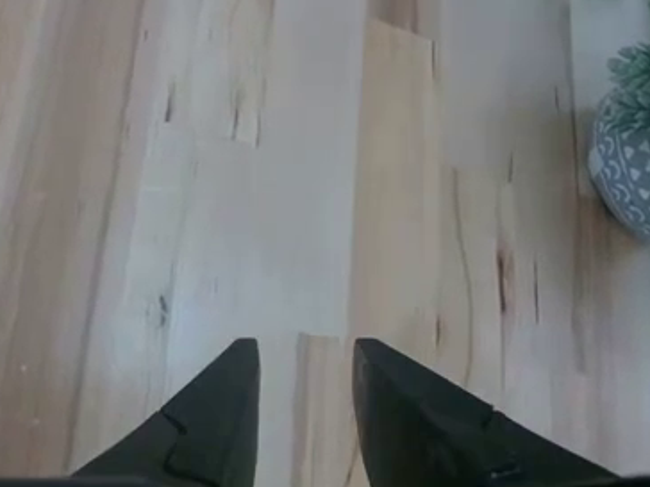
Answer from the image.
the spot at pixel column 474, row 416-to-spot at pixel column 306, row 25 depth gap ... 17.8 cm.
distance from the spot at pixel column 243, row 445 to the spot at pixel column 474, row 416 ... 3.0 cm.
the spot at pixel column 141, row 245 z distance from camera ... 19.8 cm.
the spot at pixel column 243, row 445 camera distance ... 7.2 cm.
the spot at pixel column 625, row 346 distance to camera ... 30.5 cm.
